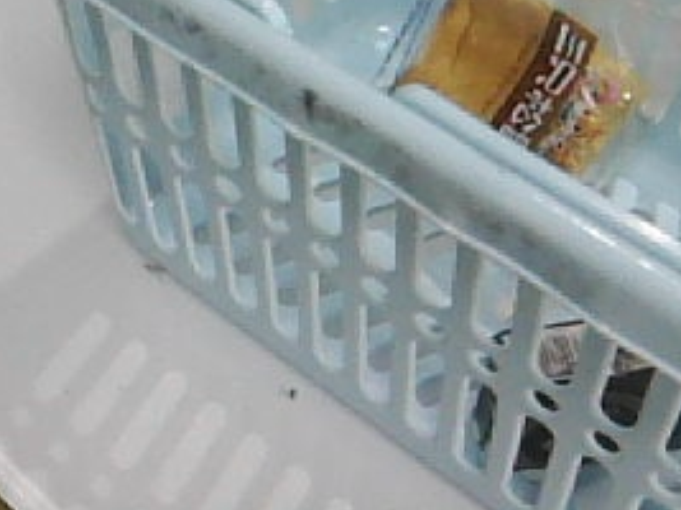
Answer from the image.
the surface at [559, 503] observed depth:
37 centimeters
which farther the surface at [559, 286] vs the surface at [197, 167]:
the surface at [197, 167]
farther from lens, the surface at [554, 294] or the surface at [169, 253]:
the surface at [169, 253]
estimated depth of the surface at [649, 205]:
50 centimeters
depth at the surface at [126, 240]:
48 centimeters
the surface at [169, 253] to the surface at [559, 286] dist:
22 centimeters
